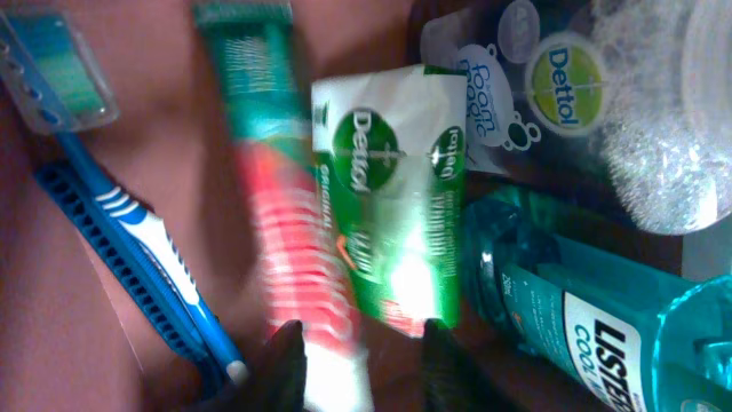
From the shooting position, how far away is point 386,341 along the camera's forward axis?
18.5 centimetres

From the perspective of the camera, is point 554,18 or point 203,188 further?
point 203,188

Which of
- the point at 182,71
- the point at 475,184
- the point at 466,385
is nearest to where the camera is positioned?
the point at 466,385

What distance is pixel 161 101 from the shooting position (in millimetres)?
132

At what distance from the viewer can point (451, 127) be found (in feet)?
0.360

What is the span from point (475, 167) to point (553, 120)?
52 mm

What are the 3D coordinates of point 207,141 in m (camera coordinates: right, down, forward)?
(-0.060, -0.025, 0.140)

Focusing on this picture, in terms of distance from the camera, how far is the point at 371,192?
0.120 metres

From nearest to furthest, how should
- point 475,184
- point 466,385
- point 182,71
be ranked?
point 466,385, point 182,71, point 475,184

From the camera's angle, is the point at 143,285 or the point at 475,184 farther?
the point at 475,184

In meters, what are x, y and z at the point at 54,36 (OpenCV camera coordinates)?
(-0.096, -0.052, 0.113)

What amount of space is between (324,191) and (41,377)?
94 millimetres

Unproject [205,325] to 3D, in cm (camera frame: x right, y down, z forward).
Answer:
(-6.4, 4.7, 14.6)

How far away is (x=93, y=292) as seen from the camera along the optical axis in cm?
13.2

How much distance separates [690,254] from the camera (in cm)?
9.8

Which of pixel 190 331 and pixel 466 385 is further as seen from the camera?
pixel 190 331

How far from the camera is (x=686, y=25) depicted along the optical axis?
0.062 m

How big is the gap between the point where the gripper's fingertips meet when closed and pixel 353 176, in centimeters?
5.1

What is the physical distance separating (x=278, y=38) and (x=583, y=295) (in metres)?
0.136

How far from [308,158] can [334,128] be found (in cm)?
2.2

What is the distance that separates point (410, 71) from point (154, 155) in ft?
0.317

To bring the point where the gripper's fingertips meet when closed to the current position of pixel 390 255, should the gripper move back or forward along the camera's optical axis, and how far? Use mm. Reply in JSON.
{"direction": "forward", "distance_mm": 28}

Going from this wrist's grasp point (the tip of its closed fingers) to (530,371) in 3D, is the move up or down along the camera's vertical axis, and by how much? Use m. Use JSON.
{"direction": "down", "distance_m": 0.048}

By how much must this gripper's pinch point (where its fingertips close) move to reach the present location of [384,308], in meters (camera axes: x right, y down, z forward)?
(0.007, 0.002, 0.034)

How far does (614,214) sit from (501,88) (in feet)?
0.146

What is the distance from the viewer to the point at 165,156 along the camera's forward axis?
136 mm

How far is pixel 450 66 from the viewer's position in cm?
12.5
